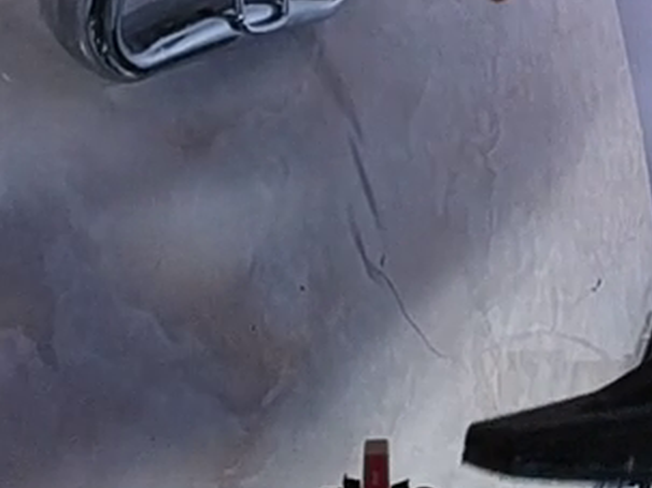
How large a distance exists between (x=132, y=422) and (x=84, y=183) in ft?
0.15

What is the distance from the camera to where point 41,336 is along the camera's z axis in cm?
12.7

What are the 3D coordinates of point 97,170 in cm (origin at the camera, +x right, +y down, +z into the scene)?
(-4.3, -1.3, 14.0)

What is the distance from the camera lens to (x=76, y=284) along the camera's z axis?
134mm

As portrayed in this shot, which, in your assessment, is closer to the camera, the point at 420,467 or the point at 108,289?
the point at 108,289

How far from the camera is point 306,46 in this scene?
0.20 meters

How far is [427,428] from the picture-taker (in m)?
0.24

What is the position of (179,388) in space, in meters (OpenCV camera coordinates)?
(-0.030, 0.030, 0.154)

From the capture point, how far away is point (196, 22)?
152 mm

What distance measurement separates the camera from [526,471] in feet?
0.31

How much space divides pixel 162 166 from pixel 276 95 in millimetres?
45

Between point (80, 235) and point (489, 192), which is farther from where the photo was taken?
point (489, 192)

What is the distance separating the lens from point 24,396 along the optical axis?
0.402 feet

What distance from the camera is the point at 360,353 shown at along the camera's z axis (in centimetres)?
21.2

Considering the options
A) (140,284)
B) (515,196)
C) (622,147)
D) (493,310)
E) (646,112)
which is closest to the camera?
(140,284)

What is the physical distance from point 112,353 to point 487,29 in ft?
0.79

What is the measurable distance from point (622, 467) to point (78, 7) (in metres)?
0.11

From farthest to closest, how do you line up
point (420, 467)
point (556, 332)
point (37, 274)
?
1. point (556, 332)
2. point (420, 467)
3. point (37, 274)

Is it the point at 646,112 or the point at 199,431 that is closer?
the point at 199,431

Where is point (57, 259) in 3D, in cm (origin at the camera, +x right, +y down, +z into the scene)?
(-4.8, 0.3, 13.1)

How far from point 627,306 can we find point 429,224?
320 mm

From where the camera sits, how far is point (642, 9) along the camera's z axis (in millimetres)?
654

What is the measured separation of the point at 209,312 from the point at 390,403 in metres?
0.08
